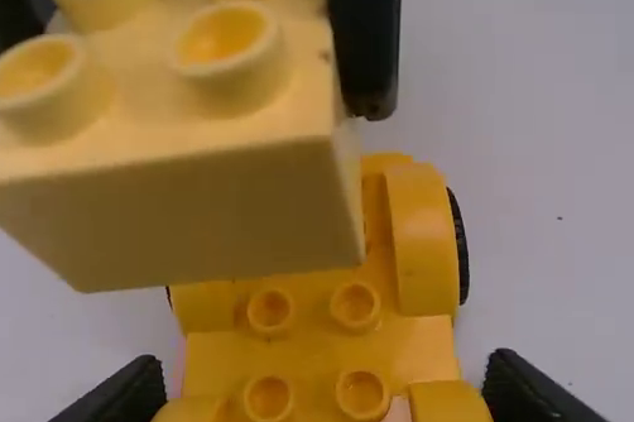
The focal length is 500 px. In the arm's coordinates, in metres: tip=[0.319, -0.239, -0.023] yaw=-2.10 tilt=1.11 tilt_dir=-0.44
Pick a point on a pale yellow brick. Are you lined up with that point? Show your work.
Pale yellow brick: at (167, 196)
Where the gripper would land if lowered vertically: (325, 379)
Offset right in the picture ≈ -0.003 m
Offset up in the picture ≈ -0.005 m (measured parallel to the ground, though from here the point appears above the landing spot)
Picture right, in the arm's axes = (cos(yaw), sin(yaw)) = (cos(-2.10), sin(-2.10)) = (-0.505, -0.863)
Picture up, in the arm's axes = (-sin(yaw), cos(yaw)) = (0.863, -0.505)
Move = offset right * picture right + offset up * picture up = -0.003 * (-0.505, -0.863) + (-0.005) * (0.863, -0.505) = (-0.003, 0.005) m
Goal = tip + move = (0.319, -0.239) + (-0.003, 0.005) = (0.316, -0.234) m
Distance to move = sqrt((-0.003)^2 + 0.005^2) = 0.006 m
Lined up (within 0.02 m)? 0.006 < 0.02, so yes
